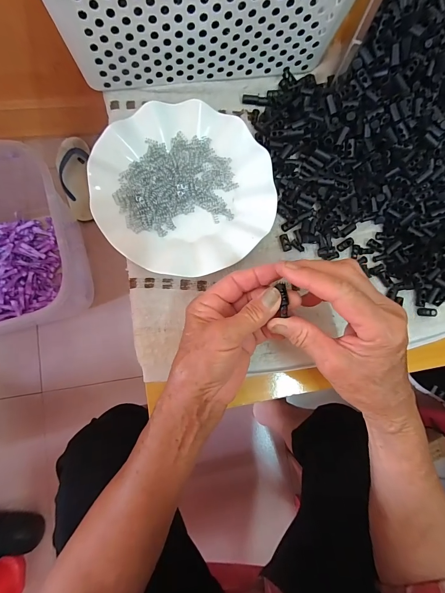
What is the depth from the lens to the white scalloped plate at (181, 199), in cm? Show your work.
Opposite edges: (88, 188), (276, 188)
Real span across the line of sight ≈ 19.6 cm
Span in the image = 276 - 88 = 188 px
Focal length ≈ 290 px
Depth = focal length × real span / span in the image = 290 × 19.6 / 188 = 30.2 cm
